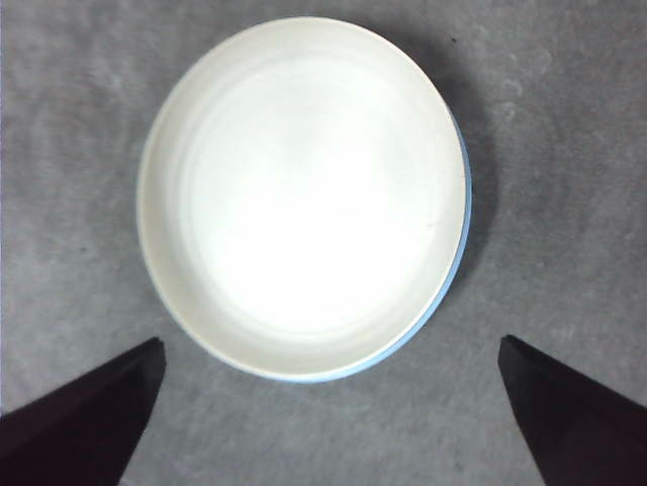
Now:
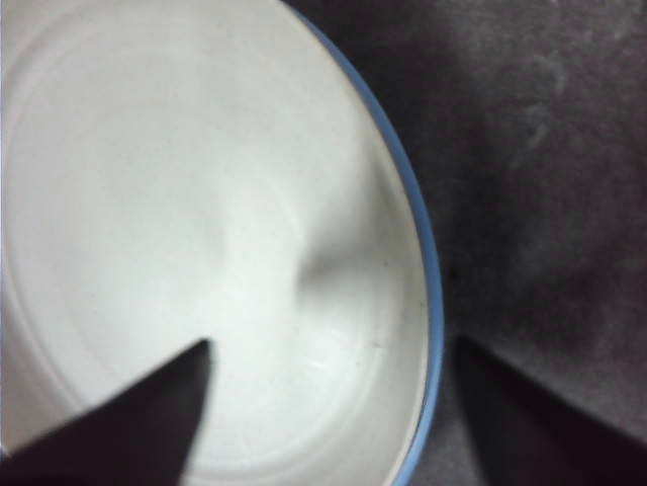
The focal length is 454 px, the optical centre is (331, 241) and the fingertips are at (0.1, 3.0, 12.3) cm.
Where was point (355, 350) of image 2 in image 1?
[417, 231]
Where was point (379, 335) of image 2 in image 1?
[432, 219]
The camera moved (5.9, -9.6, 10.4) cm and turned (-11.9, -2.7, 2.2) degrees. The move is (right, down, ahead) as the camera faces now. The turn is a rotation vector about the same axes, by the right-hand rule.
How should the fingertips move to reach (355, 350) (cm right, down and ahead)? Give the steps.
In image 1: (417, 231)
Lens distortion: small
Without the rotation = (417, 231) rotated by (11.9, 2.7, -2.2) degrees = (440, 130)
Parallax in y = 130 − 350 = -220 px
Pixels from centre = 130 − 241 = -111 px
Depth = (focal length × move down − pixels from centre × move ahead) ÷ parallax = (454 × (-9.6) − (-111) × 10.4) ÷ (-220) = (-4358.4 − (-1154.4)) ÷ (-220) = -3204 ÷ (-220) = 14.6 cm
Right of the camera = (x − centre x) × depth ÷ focal length = (355 − 331) × 14.6 ÷ 454 = 0.8 cm
Down from the camera = (y − centre y) × depth ÷ focal length = (350 − 241) × 14.6 ÷ 454 = 3.5 cm
From the fingertips = (right, down, depth) − fingertips = (0.8, 3.5, 14.6) − (0.1, 3.0, 12.3) = (0.7, 0.5, 2.3) cm
Would closing now pinch that exact spot? no
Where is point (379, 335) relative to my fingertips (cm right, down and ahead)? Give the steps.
In image 1: (432, 219)
Lens distortion: small
Without the rotation = (432, 219) rotated by (11.9, 2.7, -2.2) degrees = (456, 117)
Parallax in y = 117 − 335 = -218 px
Pixels from centre = 117 − 241 = -124 px
Depth = (focal length × move down − pixels from centre × move ahead) ÷ parallax = (454 × (-9.6) − (-124) × 10.4) ÷ (-218) = (-4358.4 − (-1289.6)) ÷ (-218) = -3068.8 ÷ (-218) = 14.1 cm
Right of the camera = (x − centre x) × depth ÷ focal length = (379 − 331) × 14.1 ÷ 454 = 1.5 cm
Down from the camera = (y − centre y) × depth ÷ focal length = (335 − 241) × 14.1 ÷ 454 = 2.9 cm
From the fingertips = (right, down, depth) − fingertips = (1.5, 2.9, 14.1) − (0.1, 3.0, 12.3) = (1.4, -0.1, 1.8) cm
Would closing now pinch that exact spot? no
